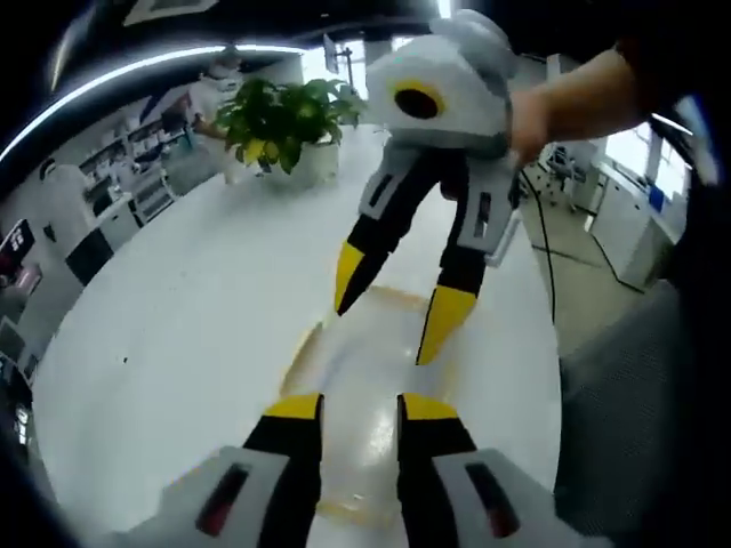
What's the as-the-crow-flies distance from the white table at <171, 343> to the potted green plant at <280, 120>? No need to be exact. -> The distance is about 49 cm.
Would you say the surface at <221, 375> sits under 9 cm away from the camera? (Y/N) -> N
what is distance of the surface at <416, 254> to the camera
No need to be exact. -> Close to 36 cm.
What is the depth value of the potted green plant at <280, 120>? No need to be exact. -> It's roughly 43 cm from the lens.
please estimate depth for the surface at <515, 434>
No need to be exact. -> Roughly 16 cm.
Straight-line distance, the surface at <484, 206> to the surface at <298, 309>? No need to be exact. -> Close to 25 cm.
